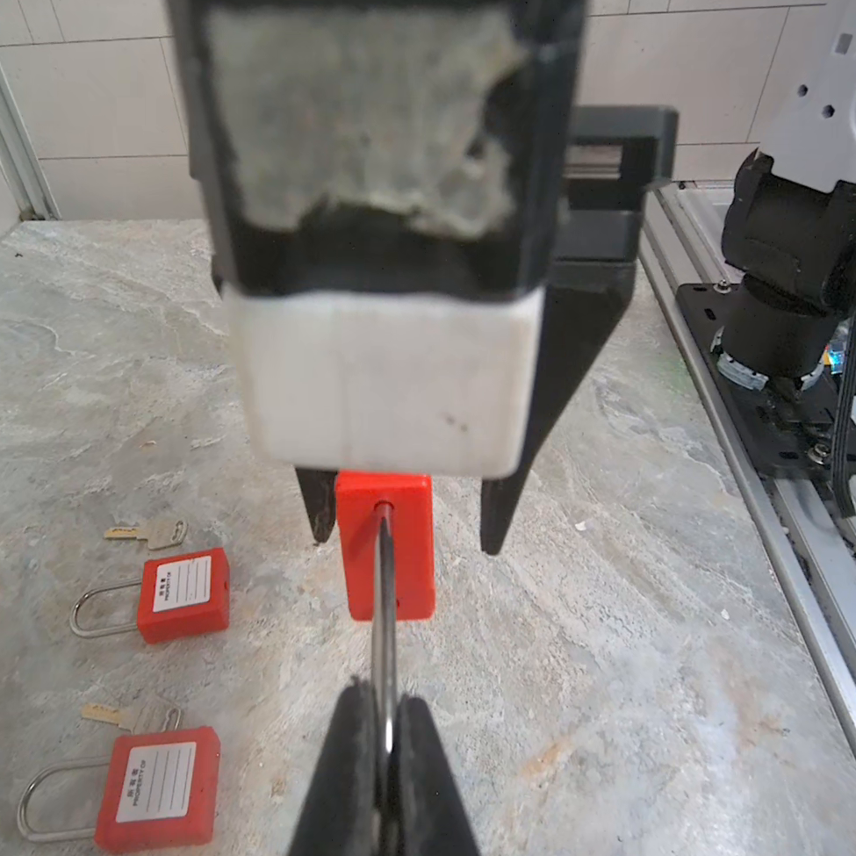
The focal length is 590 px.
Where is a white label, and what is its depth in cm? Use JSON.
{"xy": [161, 766], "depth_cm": 26.3}
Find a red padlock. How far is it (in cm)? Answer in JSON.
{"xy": [183, 582], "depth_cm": 32.9}
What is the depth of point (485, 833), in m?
0.254
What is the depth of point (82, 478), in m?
0.419
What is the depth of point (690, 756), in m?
0.270
